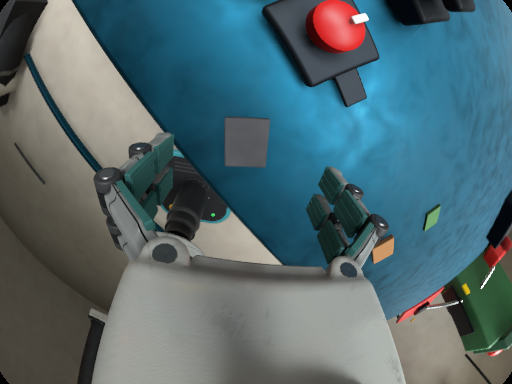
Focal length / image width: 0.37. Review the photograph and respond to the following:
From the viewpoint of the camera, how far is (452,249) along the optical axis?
0.487 m

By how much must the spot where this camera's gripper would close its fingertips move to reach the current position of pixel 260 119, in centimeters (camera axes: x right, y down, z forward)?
(1.2, -6.5, 4.5)

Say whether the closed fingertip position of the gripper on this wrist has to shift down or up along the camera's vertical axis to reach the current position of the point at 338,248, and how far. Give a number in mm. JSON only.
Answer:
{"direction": "down", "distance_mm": 50}

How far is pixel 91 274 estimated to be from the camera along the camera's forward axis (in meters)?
2.092

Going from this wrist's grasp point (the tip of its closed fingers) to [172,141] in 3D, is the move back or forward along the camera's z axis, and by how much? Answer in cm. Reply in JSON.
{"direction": "back", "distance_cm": 2.5}

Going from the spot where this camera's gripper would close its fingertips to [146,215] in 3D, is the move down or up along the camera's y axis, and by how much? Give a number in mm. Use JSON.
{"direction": "down", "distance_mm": 21}

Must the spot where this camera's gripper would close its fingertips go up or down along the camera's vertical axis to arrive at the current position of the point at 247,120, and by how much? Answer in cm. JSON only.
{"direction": "up", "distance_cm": 6.4}

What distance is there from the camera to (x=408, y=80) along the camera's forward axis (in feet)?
0.537

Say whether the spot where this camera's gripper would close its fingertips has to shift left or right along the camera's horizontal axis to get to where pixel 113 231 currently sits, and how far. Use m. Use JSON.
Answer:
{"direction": "left", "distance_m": 0.069}

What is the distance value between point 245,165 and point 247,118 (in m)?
0.057

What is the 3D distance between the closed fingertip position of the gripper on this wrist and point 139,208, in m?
0.097

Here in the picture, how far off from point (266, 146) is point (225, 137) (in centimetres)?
4.8

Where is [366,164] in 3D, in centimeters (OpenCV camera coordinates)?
(15.9, -4.0, 23.8)

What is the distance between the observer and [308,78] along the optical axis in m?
0.158

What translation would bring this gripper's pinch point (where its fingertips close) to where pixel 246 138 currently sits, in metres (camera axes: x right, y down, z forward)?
(-0.004, -0.047, 0.057)

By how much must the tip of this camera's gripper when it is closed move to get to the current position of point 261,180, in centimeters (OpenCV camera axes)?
(1.4, -0.2, 9.8)

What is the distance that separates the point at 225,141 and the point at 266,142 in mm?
46

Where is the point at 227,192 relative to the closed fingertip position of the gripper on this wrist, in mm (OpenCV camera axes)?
(-32, 14, 107)

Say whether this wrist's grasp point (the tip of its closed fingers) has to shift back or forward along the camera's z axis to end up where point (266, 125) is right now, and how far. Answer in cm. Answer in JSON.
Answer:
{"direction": "forward", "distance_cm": 4.9}

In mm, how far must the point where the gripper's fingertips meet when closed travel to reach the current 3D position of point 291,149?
98
